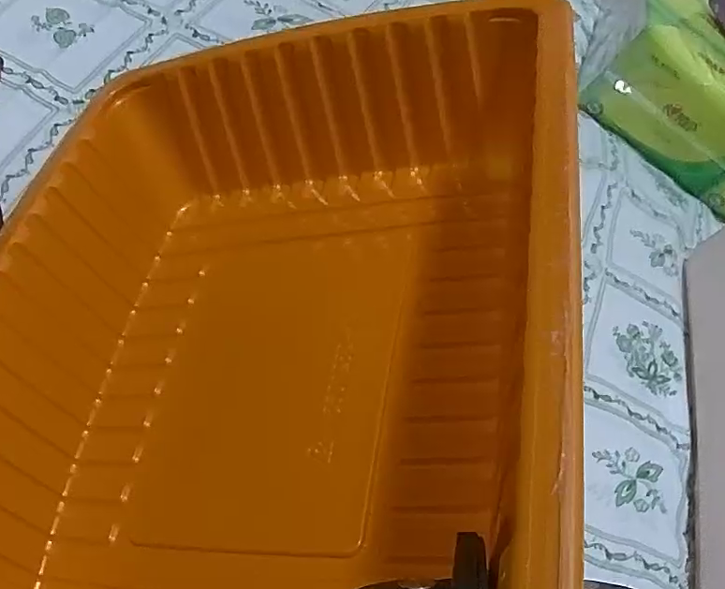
[request] Can you see whether pixel [338, 521] or pixel [6, 87] is farther from the camera?
[reply] pixel [6, 87]
[request] Can you see whether pixel [542, 384] or pixel [174, 402] is farther from the camera?
[reply] pixel [174, 402]
[request] Quick one: depth of pixel [170, 436], in cm?
[reply] 21.0 cm
[request] Please report the distance between the lens and pixel [171, 512]. (in cm)
[reply] 19.2 cm
[request] For this image, determine the depth of pixel [448, 404]. (in cm)
[reply] 18.7 cm
[request] What's the 3D distance pixel [170, 436] to pixel [448, 404], in cm?
[reply] 8.8 cm
